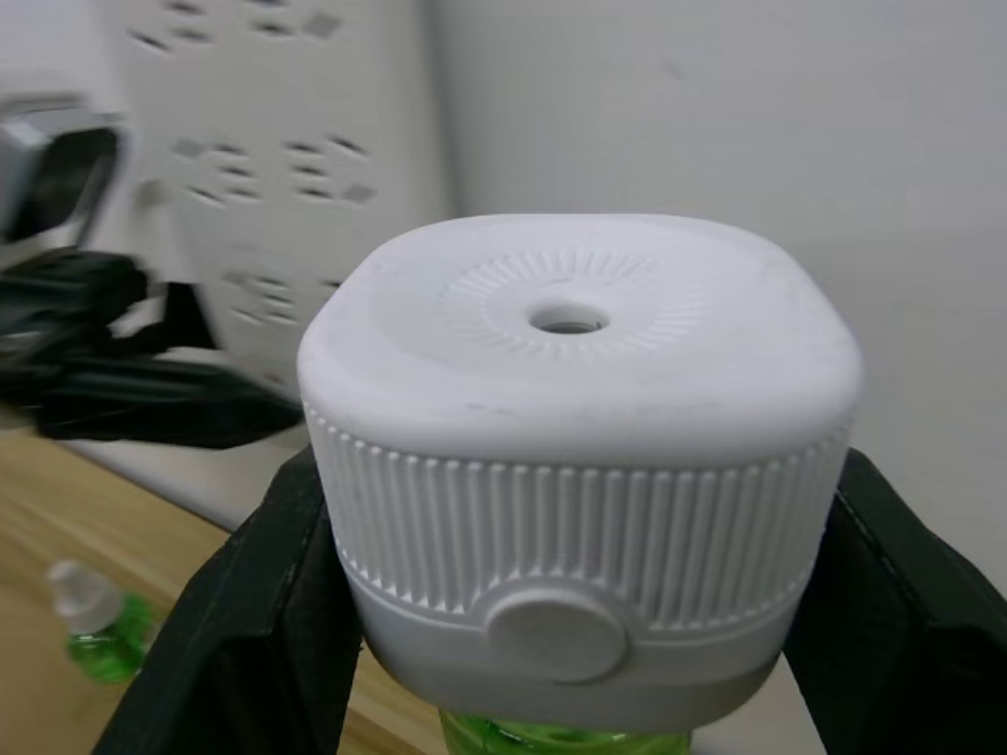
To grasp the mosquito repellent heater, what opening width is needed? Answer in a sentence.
A gripper closing on the mosquito repellent heater needs an opening of about 52 mm.
